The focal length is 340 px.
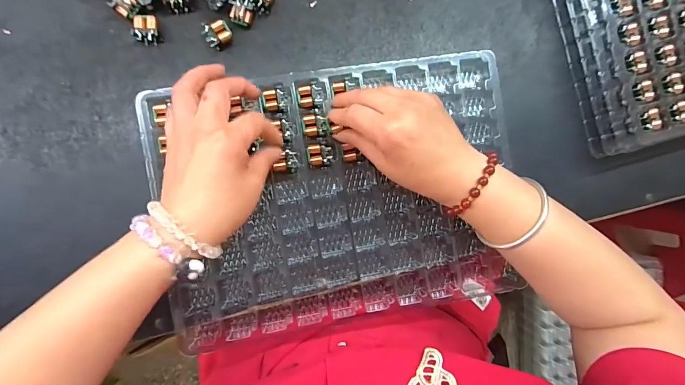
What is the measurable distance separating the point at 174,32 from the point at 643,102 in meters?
0.445

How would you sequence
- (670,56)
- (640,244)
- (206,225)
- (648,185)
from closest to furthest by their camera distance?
(206,225)
(670,56)
(648,185)
(640,244)

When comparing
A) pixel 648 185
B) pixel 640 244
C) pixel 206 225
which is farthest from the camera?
pixel 640 244

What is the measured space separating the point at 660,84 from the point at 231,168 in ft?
1.316

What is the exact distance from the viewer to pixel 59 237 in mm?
316

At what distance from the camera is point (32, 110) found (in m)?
0.311

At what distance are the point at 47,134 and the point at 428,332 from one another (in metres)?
0.410

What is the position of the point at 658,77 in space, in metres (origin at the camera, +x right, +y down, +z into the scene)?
(0.303, -0.110, 0.313)

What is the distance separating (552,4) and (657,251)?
1179mm

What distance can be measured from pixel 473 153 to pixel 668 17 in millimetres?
254

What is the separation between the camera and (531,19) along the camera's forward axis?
1.149ft

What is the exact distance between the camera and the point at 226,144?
239mm

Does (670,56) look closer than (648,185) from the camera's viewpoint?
Yes

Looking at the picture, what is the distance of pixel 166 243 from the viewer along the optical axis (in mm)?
225

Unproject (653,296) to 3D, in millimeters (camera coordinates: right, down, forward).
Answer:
(234, 78, 245)

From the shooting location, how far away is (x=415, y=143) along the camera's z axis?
0.240 meters

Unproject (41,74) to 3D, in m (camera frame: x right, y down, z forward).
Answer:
(-0.266, -0.105, 0.313)

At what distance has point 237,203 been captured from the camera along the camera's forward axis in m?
0.249

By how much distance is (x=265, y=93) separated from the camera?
31.8cm

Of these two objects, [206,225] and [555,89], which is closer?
[206,225]

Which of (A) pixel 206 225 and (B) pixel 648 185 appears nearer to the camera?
(A) pixel 206 225

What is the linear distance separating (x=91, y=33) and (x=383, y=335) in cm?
39.5

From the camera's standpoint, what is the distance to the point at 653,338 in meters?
0.232
